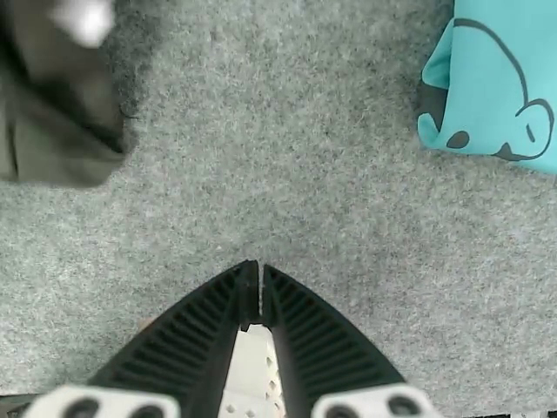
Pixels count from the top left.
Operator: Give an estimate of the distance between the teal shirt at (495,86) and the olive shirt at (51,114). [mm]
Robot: In the real scene, the teal shirt at (495,86) and the olive shirt at (51,114) are separated by 210 mm, point to point.
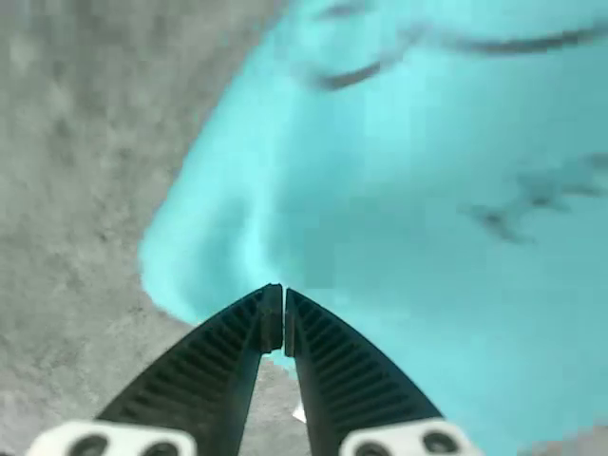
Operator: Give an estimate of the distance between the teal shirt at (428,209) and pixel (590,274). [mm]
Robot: In the real scene, the teal shirt at (428,209) and pixel (590,274) are separated by 66 mm, point to point.
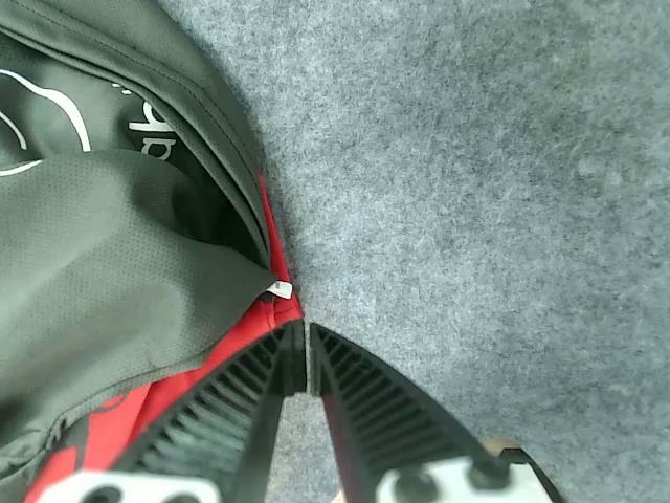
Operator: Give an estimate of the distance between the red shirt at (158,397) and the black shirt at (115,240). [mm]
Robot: In the real scene, the red shirt at (158,397) and the black shirt at (115,240) are separated by 57 mm, point to point.
